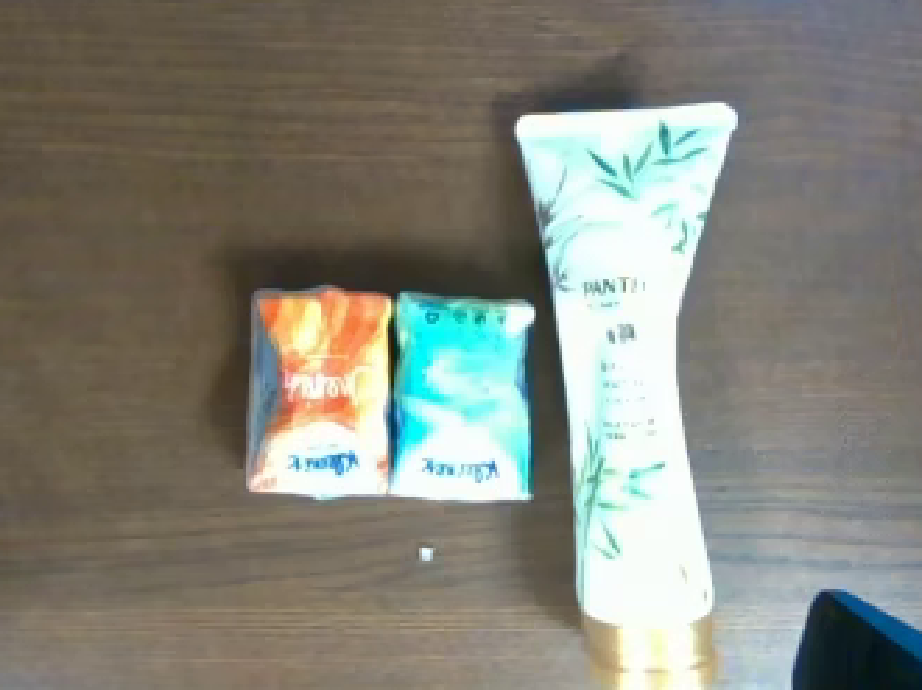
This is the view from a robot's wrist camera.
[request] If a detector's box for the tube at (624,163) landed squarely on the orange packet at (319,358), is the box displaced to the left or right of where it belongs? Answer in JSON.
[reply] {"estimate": "left"}
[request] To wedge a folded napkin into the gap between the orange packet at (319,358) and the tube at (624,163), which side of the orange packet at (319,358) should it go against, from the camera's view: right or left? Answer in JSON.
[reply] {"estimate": "right"}
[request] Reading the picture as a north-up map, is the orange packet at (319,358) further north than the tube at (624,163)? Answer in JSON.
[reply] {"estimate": "no"}
